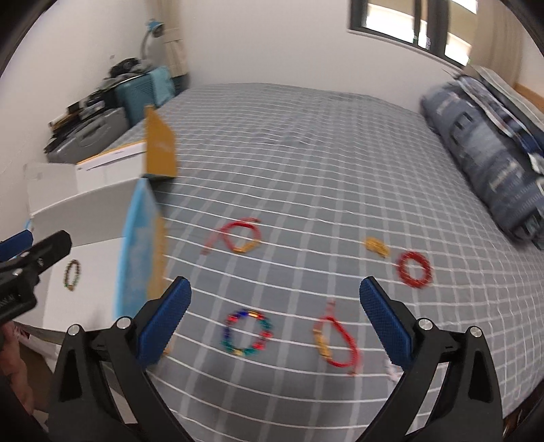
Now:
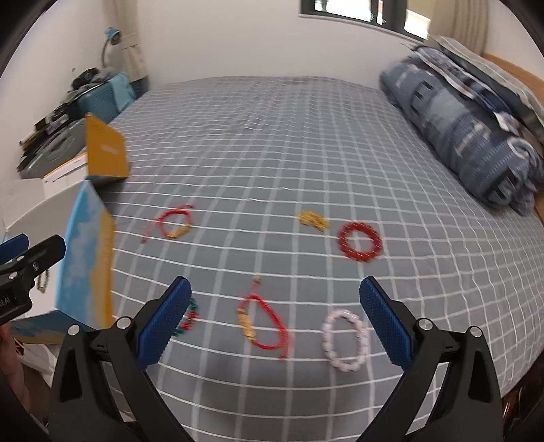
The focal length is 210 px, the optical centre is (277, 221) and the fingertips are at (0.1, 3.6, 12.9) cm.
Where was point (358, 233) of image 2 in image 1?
[412, 261]
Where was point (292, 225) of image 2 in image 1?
[359, 250]
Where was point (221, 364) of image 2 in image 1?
[297, 382]
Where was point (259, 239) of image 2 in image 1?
[329, 262]
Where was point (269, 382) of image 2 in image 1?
[341, 396]
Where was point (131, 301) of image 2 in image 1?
[193, 316]
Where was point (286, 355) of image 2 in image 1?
[356, 372]
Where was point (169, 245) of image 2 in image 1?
[237, 260]
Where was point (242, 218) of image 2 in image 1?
[312, 238]
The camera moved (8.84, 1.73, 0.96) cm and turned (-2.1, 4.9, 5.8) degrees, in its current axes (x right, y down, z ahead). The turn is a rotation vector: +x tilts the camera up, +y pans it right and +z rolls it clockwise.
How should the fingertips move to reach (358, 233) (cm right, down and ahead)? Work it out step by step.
In image 1: (412, 261)
Lens distortion: too large to triangulate
Depth ≈ 32.9 cm
Right of the camera ≈ 13.3 cm
Down from the camera ≈ 1.9 cm
Offset = (right, down, depth) - fingertips = (13.3, 1.9, 32.9) - (0.1, 3.6, 12.9) = (13.2, -1.7, 20.0) cm
Between the fingers? no
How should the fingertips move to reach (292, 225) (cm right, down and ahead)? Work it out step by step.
In image 1: (359, 250)
Lens distortion: too large to triangulate
Depth ≈ 33.5 cm
Right of the camera = (x - centre x) × depth / focal length = (292 - 277) × 33.5 / 210 = 2.4 cm
Down from the camera = (y - centre y) × depth / focal length = (225 - 221) × 33.5 / 210 = 0.6 cm
Offset = (right, down, depth) - fingertips = (2.4, 0.6, 33.5) - (0.1, 3.6, 12.9) = (2.3, -3.0, 20.6) cm
Between the fingers? no
